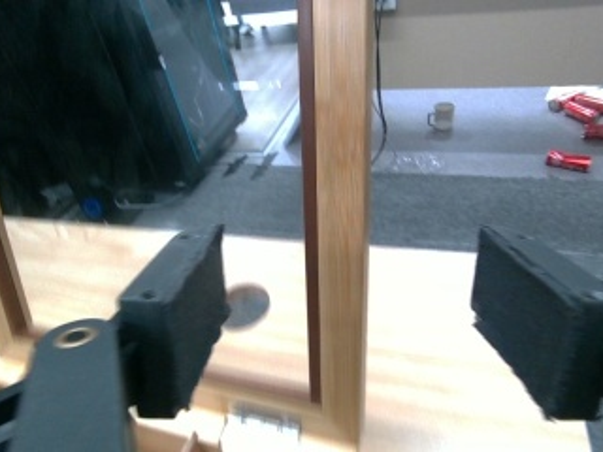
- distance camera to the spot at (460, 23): 124 cm
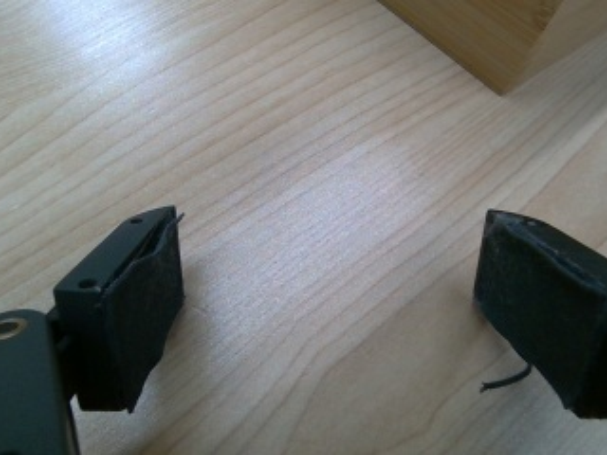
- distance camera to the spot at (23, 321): 6 cm
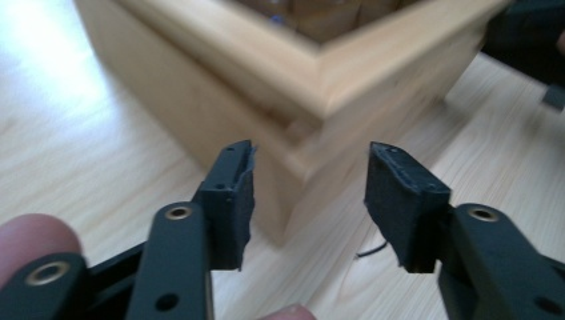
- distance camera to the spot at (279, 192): 12 cm
